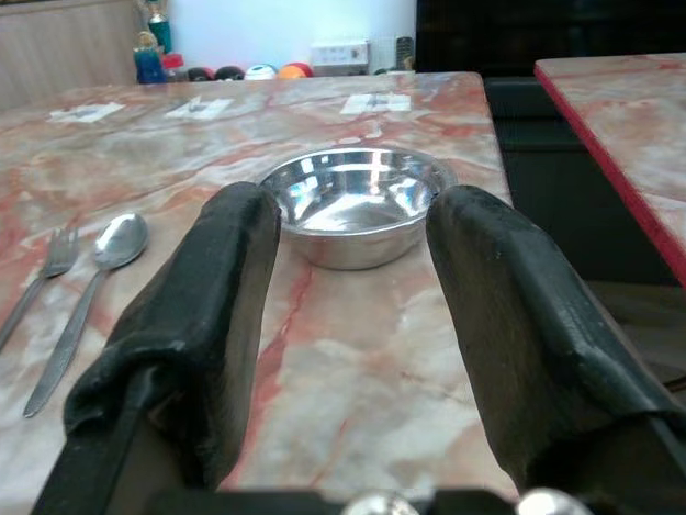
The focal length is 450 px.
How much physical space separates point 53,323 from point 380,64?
3.801 feet

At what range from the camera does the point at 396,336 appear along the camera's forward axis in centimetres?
24.9

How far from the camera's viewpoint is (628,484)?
0.188 ft

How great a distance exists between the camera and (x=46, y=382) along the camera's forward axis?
0.786 ft

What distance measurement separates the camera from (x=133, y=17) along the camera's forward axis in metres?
1.26

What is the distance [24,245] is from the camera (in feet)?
1.21

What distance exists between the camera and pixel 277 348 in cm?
24.8

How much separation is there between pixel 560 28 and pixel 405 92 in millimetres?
527

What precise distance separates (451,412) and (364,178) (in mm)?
203

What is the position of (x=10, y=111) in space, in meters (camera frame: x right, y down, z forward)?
(-0.606, -0.266, 0.794)

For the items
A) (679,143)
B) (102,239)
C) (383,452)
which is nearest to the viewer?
(383,452)

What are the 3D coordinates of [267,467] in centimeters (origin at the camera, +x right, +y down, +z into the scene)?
(-3.3, 9.1, 19.1)

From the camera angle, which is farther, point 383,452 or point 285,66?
point 285,66

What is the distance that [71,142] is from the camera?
2.015 feet

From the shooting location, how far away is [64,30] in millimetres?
1041

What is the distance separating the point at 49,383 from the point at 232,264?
0.24 meters

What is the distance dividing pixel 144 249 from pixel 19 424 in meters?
0.16

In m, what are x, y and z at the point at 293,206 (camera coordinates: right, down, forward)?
(-0.038, -0.038, 0.336)

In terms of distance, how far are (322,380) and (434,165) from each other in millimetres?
180

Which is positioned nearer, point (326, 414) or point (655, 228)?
point (326, 414)

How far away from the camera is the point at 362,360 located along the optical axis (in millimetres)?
237

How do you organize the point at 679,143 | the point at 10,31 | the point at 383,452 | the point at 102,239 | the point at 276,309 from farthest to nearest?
the point at 10,31 > the point at 679,143 > the point at 102,239 > the point at 276,309 > the point at 383,452

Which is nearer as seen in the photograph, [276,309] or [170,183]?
[276,309]
